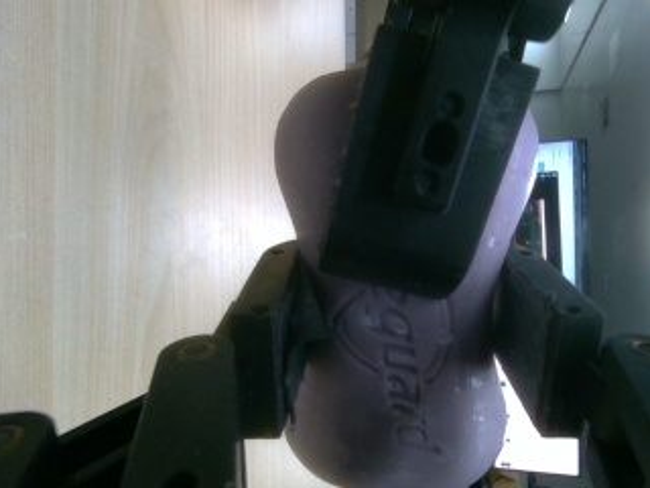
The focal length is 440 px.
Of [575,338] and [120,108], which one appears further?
[120,108]

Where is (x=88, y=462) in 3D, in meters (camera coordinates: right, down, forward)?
(-0.034, 0.032, 0.065)

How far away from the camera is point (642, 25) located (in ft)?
10.119

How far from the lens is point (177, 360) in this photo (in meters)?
0.067

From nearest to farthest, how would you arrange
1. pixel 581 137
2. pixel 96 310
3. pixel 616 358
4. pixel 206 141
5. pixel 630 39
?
pixel 616 358 < pixel 96 310 < pixel 206 141 < pixel 630 39 < pixel 581 137

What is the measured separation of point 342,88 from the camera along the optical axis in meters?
0.078

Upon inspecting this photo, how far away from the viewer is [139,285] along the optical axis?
228mm

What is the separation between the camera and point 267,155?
358mm

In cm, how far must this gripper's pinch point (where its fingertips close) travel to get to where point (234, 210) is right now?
21.8

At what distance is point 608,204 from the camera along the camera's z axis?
3435 millimetres

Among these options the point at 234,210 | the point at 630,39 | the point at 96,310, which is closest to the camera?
the point at 96,310

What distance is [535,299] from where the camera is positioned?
75 millimetres

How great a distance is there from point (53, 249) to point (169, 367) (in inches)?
5.84

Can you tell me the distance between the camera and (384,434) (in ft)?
0.278

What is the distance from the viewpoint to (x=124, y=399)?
0.720 feet

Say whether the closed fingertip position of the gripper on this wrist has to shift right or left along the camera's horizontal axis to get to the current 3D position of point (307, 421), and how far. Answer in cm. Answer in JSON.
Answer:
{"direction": "left", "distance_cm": 2.0}

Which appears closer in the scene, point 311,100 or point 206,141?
point 311,100

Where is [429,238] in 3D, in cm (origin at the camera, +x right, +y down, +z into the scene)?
(1.6, -0.1, 6.6)

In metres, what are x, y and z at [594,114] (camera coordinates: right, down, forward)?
(2.234, -1.072, 3.494)

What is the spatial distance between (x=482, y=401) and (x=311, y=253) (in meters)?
0.044

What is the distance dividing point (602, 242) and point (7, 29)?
411.0cm

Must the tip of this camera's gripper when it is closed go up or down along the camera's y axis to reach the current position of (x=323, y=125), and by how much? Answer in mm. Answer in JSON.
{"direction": "up", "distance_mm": 30}

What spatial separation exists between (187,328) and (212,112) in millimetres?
136

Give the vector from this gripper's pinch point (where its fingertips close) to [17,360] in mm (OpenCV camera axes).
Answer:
(-131, 35, 60)

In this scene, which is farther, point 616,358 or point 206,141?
point 206,141

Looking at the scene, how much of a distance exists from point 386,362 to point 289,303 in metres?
0.021

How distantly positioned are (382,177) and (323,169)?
1.7 cm
